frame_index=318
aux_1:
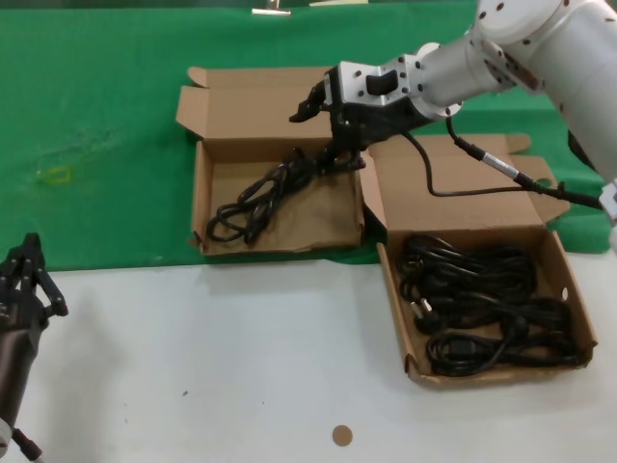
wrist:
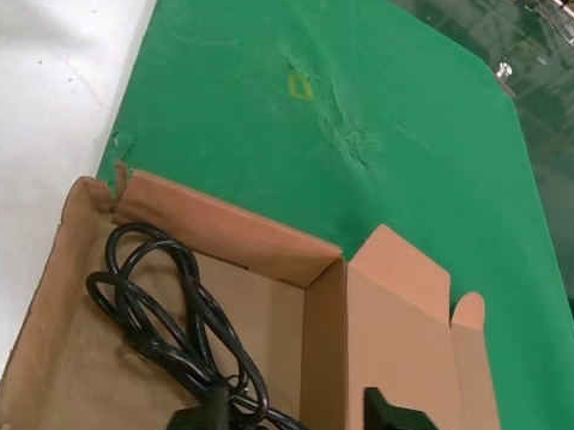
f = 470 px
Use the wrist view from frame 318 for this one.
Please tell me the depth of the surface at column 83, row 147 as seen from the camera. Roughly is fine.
364 millimeters.

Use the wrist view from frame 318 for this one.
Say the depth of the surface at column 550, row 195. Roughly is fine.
2718 millimeters.

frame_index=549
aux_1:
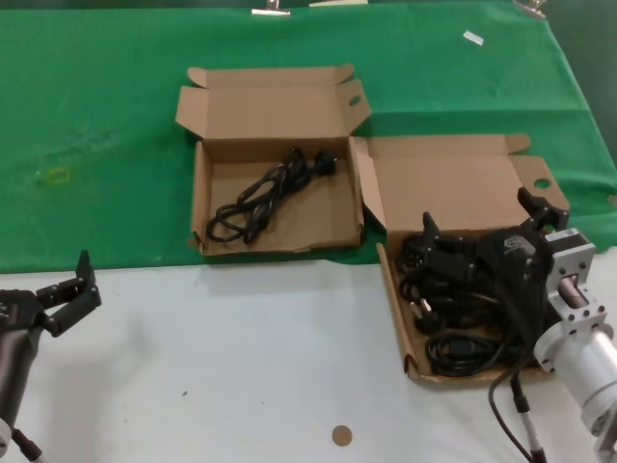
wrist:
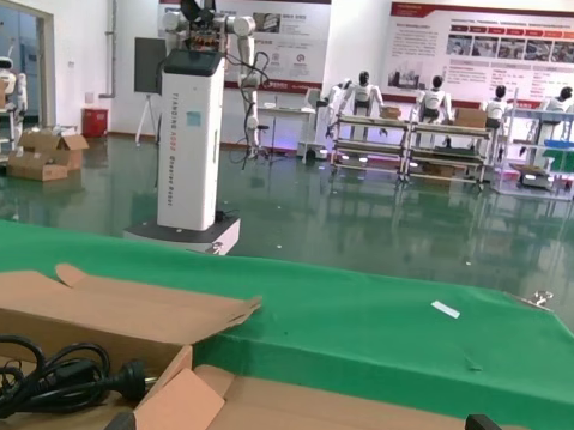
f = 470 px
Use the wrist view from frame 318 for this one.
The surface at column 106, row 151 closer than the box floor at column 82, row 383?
No.

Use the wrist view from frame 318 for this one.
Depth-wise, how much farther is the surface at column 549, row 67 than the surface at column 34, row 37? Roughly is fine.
3267 millimeters.

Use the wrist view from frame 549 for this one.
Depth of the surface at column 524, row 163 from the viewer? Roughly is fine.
5991 millimeters.

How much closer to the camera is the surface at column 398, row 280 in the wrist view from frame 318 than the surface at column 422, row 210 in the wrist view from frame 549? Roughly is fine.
4250 millimeters.

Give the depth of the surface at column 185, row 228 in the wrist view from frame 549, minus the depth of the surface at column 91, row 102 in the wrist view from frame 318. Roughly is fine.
2229 millimeters.

